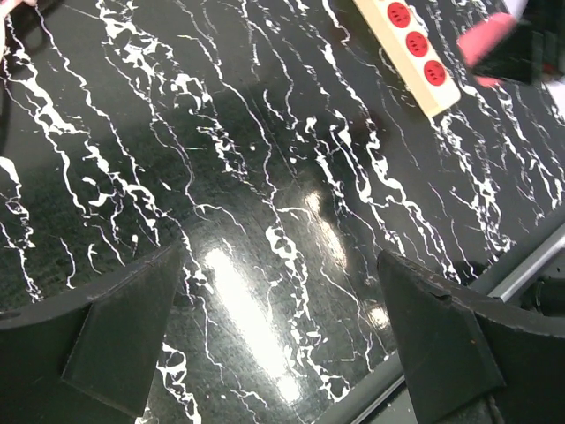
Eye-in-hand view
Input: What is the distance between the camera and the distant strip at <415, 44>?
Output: I'd estimate 45.1 cm.
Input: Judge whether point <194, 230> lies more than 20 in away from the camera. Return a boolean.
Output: false
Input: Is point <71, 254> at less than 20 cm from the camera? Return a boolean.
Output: false
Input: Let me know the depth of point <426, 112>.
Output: 47.6 cm, roughly.
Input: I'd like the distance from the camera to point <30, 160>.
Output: Looks like 30.6 cm.
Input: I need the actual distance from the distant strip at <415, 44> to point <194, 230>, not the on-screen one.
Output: It's about 37.2 cm.
